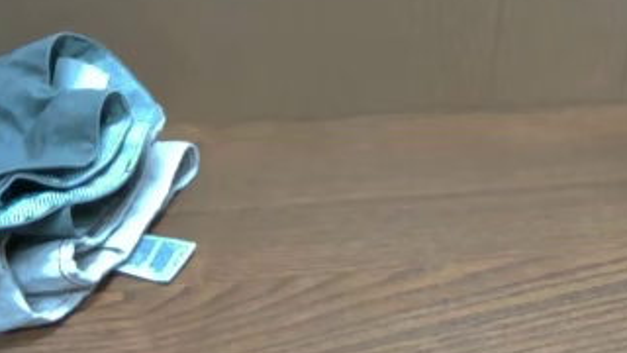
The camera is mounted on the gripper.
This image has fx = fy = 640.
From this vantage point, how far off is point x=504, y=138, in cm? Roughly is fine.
58 cm
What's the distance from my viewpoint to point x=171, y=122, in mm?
620 mm
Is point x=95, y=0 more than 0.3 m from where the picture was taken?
Yep
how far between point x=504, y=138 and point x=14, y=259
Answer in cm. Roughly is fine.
41 cm
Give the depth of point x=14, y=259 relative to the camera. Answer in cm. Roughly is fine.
36 cm
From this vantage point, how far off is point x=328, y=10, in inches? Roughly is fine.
23 in
